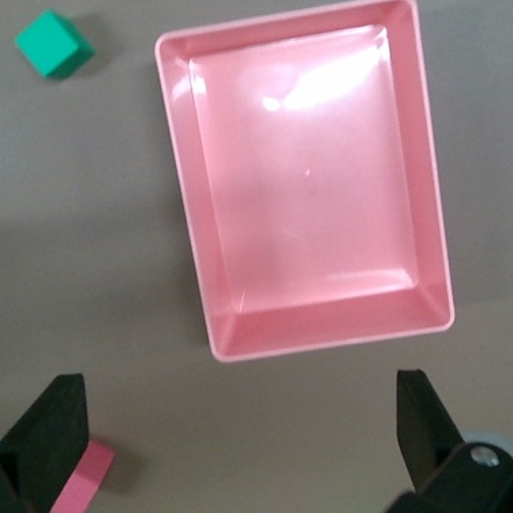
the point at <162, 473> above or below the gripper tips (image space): Below
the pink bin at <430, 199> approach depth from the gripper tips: 35.5 centimeters
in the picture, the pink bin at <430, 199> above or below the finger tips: Above
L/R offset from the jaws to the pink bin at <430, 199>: Right: 16.4 centimeters
